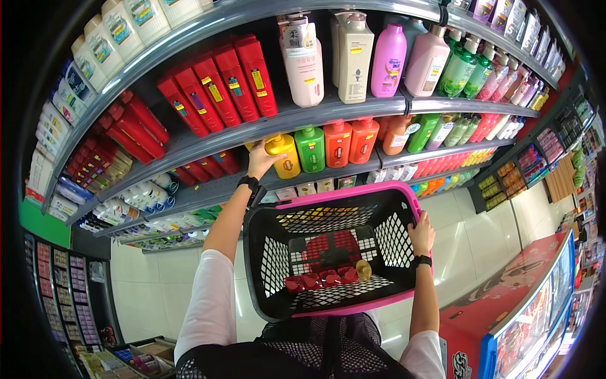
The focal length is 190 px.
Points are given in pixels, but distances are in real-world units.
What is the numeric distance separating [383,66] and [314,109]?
0.213 metres

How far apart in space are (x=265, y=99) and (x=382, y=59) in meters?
0.304

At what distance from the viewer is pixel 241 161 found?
776mm

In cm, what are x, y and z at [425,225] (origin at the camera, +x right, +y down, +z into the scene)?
(33.2, 8.9, 51.0)

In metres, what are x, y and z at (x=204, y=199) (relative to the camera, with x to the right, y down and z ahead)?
(-0.486, 0.015, 0.755)

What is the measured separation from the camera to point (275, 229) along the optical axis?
726mm

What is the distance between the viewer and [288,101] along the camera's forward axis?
42.0 cm

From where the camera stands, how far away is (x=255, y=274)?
0.547m

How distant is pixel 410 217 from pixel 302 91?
0.508 meters

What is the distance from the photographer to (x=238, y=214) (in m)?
0.415

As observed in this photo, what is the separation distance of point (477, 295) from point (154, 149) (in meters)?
1.986

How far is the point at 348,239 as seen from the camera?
38.15 inches

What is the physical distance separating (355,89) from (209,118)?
34.0 cm

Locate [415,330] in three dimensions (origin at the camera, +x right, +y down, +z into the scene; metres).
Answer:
(0.226, 0.304, 0.314)

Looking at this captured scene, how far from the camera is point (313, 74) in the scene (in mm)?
332

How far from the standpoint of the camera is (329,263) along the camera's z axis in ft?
3.008

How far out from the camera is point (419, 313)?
0.344 meters
